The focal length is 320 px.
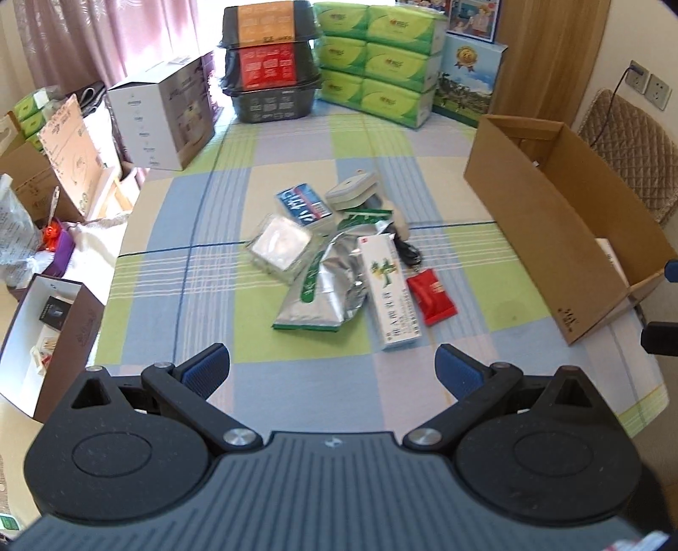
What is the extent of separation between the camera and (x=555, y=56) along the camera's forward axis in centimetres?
58.9

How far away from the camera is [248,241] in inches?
16.33

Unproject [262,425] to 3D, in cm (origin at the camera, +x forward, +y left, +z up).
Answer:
(27.6, 6.8, -15.2)

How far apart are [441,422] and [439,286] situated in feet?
1.000

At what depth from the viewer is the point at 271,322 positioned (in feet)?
1.135

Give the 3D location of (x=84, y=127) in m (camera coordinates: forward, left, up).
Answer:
(0.902, 1.027, 0.586)

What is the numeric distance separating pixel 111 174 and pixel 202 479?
4.784ft

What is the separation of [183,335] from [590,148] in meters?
0.685

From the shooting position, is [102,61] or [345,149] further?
[102,61]

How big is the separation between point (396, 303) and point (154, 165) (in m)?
0.499

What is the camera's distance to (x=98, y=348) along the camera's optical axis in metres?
0.311

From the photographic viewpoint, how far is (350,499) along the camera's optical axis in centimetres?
4.4

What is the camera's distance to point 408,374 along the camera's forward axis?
0.309 meters

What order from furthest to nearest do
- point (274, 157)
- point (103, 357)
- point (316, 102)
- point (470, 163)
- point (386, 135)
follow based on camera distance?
point (316, 102) > point (386, 135) > point (274, 157) > point (470, 163) > point (103, 357)

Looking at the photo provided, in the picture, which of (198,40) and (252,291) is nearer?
(252,291)

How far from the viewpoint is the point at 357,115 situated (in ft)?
2.052

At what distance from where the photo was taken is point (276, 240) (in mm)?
376

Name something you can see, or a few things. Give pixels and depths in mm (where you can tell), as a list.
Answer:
- blue-labelled box (303, 206): 410 mm
- silver foil pouch (324, 288): 324 mm
- red packet (431, 295): 347 mm
- open cardboard box (551, 237): 325 mm
- white carton (165, 115): 412 mm
- chair (632, 157)
